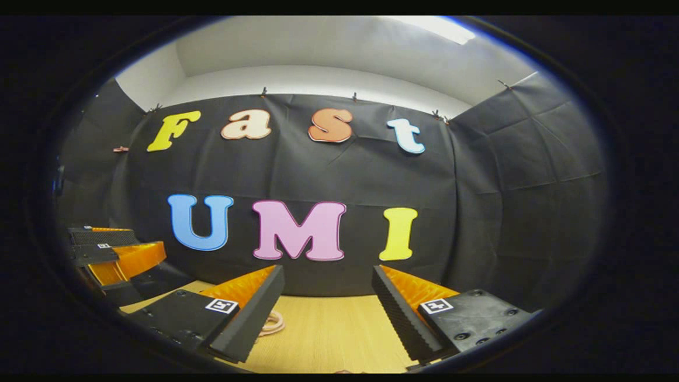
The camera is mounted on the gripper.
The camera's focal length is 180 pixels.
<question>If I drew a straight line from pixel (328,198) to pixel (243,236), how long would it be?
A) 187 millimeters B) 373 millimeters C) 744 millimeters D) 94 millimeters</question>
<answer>B</answer>
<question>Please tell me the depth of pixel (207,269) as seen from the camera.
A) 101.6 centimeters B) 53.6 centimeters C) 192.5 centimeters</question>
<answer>B</answer>
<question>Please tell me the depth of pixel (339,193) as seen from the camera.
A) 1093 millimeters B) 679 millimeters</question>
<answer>B</answer>
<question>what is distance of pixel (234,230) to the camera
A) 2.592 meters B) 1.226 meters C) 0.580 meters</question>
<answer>C</answer>
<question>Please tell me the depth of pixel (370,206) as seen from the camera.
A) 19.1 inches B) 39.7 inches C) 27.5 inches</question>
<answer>C</answer>
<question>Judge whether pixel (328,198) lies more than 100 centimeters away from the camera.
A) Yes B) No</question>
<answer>B</answer>
